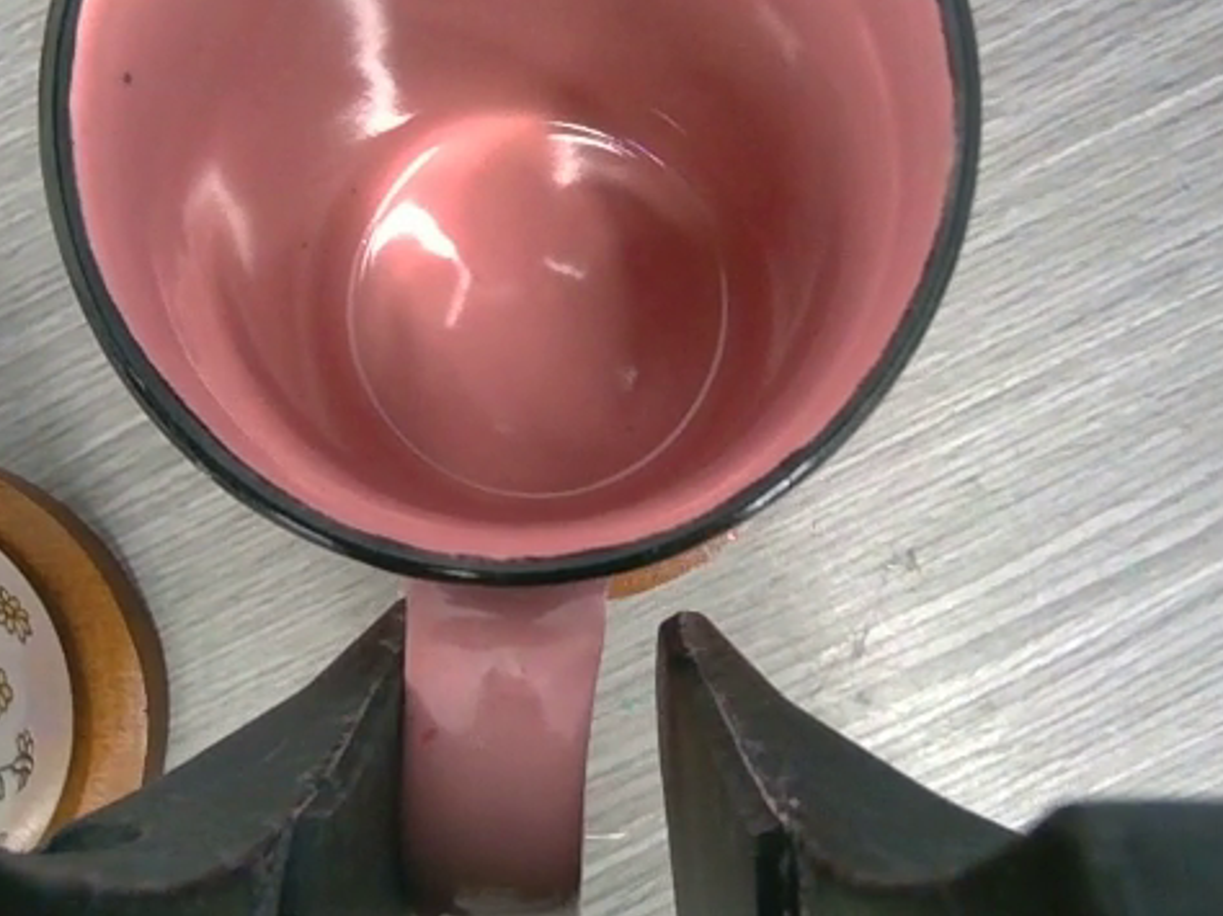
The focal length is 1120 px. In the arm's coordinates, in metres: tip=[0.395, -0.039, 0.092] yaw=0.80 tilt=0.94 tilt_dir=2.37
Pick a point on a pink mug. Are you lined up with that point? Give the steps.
Pink mug: pixel (512, 132)
Spot straight below the gripper: (547, 636)
Gap right in the image: about -0.005 m
Gap up in the image: about 0.073 m
Image right, in the arm's axes = (cos(yaw), sin(yaw)) = (cos(0.80), sin(0.80)) = (0.697, 0.717)
Image up, in the arm's axes = (-sin(yaw), cos(yaw)) = (-0.717, 0.697)
Move = gap right * image right + gap up * image up = -0.005 * (0.697, 0.717) + 0.073 * (-0.717, 0.697) = (-0.056, 0.047) m
New position = tip + move = (0.395, -0.039) + (-0.056, 0.047) = (0.339, 0.008) m
Distance to move = sqrt((-0.056)^2 + 0.047^2) = 0.073 m
Lined up (within 0.02 m)? 0.073 >= 0.02, so no
